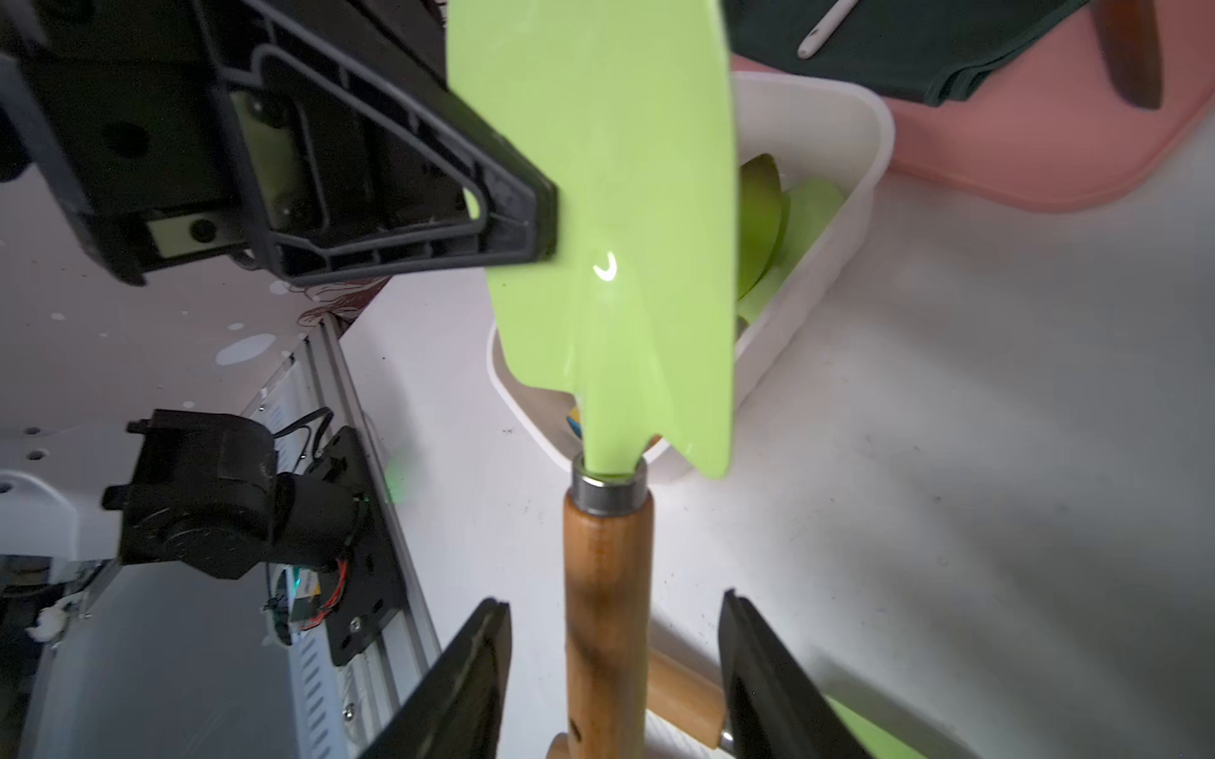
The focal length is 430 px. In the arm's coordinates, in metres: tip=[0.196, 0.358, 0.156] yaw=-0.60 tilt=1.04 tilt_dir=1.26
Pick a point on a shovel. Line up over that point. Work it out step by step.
Shovel: at (597, 83)
Going straight down, the gripper lands at: (610, 618)
Gap right in the image ≈ 0.028 m (measured in the arm's xy plane; from this camera angle, the point appears left of the landing spot)
Gap up in the image ≈ 0.071 m
Image right, in the arm's axes = (cos(yaw), sin(yaw)) = (cos(-0.60), sin(-0.60)) = (0.825, -0.565)
Image up, in the arm's axes = (-sin(yaw), cos(yaw)) = (0.565, 0.825)
Move = gap right · image right + gap up · image up = 0.028 · (0.825, -0.565) + 0.071 · (0.565, 0.825) = (0.063, 0.043) m
Goal = tip + move = (0.196, 0.358) + (0.063, 0.043) = (0.259, 0.401) m
Length of the move = √(0.063² + 0.043²) = 0.076 m
Already lined up (within 0.02 m)? 0.076 ≥ 0.02, so no
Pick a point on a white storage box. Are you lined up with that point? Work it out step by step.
White storage box: at (824, 124)
Going straight down, the gripper lands at: (610, 618)
Gap right in the image ≈ 0.093 m
Gap up in the image ≈ 0.236 m
Image right, in the arm's axes = (cos(yaw), sin(yaw)) = (cos(-0.60), sin(-0.60)) = (0.825, -0.565)
Image up, in the arm's axes = (-sin(yaw), cos(yaw)) = (0.565, 0.825)
Move = gap right · image right + gap up · image up = 0.093 · (0.825, -0.565) + 0.236 · (0.565, 0.825) = (0.210, 0.142) m
Goal = tip + move = (0.196, 0.358) + (0.210, 0.142) = (0.406, 0.500) m
Length of the move = √(0.210² + 0.142²) = 0.254 m
Lined up (within 0.02 m)? 0.254 ≥ 0.02, so no
